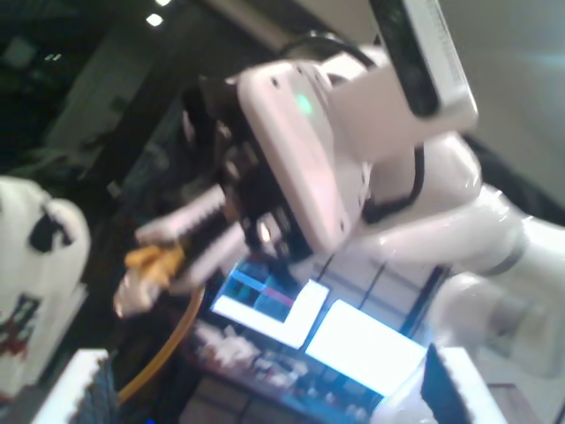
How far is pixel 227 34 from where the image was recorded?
122.27 inches

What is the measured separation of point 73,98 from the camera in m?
3.068

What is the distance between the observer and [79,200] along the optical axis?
3.038 metres

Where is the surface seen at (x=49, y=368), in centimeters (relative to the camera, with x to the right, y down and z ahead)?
(-94.4, 61.6, 219.4)

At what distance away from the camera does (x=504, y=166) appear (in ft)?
9.705

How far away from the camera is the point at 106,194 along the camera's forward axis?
3065 mm

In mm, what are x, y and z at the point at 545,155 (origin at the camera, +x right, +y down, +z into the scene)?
(1419, -326, 2947)

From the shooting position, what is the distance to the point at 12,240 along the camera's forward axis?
1072 mm

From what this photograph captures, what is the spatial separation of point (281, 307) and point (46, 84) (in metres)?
1.805

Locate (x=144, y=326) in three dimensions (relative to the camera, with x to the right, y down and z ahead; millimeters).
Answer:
(-654, 517, 2539)

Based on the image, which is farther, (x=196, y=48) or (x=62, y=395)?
(x=196, y=48)

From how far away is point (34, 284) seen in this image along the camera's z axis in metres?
1.131

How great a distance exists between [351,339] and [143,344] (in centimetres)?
102.8

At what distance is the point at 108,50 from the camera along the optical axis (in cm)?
304.9

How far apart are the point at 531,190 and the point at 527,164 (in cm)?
15.5

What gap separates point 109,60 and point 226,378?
194.1 centimetres

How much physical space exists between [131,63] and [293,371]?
192.1 cm

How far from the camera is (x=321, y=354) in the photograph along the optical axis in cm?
269.2

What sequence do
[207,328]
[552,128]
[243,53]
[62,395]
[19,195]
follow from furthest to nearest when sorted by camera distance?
[243,53] → [552,128] → [207,328] → [19,195] → [62,395]

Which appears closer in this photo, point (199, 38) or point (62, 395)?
point (62, 395)

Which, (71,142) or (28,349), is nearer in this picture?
(28,349)

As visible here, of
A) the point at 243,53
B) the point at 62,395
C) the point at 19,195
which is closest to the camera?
the point at 62,395

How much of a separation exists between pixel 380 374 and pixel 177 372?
1121mm
